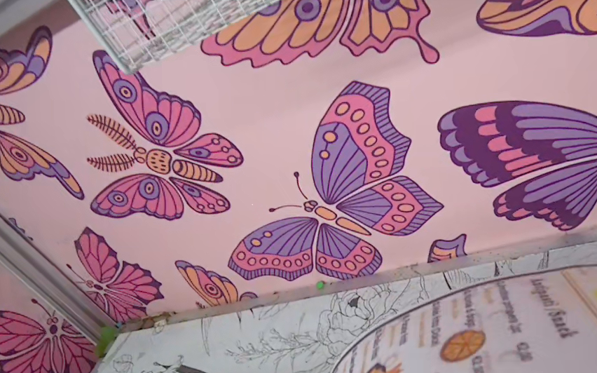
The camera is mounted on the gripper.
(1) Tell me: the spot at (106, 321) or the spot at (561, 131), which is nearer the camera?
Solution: the spot at (561, 131)
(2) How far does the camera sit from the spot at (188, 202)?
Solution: 618 millimeters
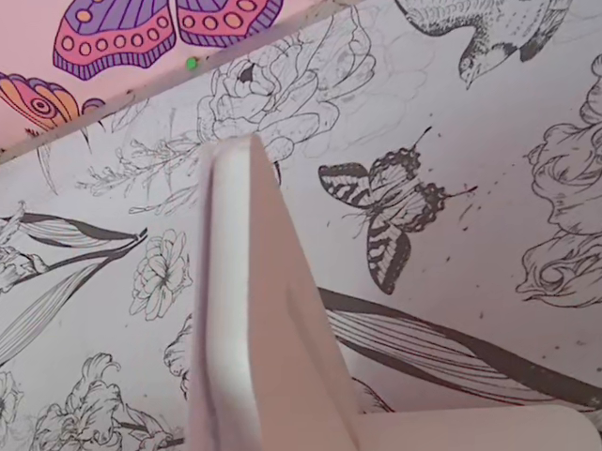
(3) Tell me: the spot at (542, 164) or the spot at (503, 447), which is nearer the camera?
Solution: the spot at (503, 447)
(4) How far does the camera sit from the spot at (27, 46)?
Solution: 547 millimeters
